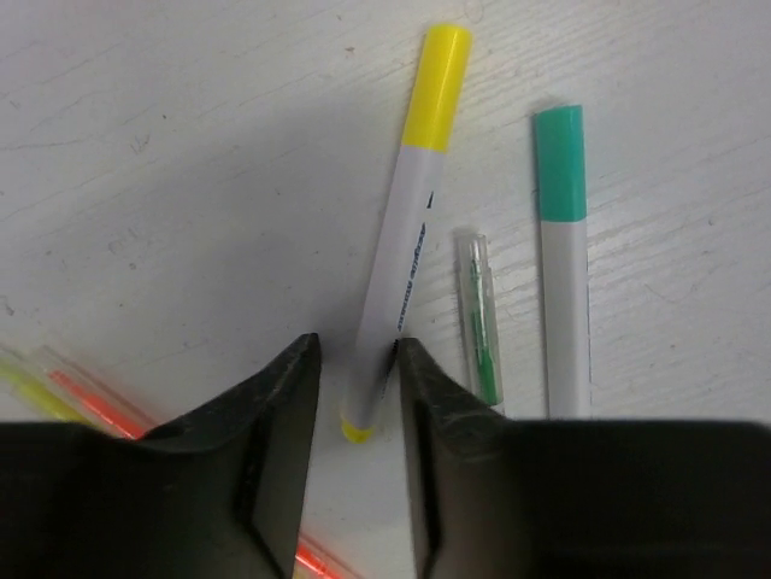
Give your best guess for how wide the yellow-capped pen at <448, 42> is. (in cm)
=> 1.3 cm
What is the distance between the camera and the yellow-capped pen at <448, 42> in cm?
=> 11.9 cm
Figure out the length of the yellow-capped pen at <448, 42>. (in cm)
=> 12.4 cm
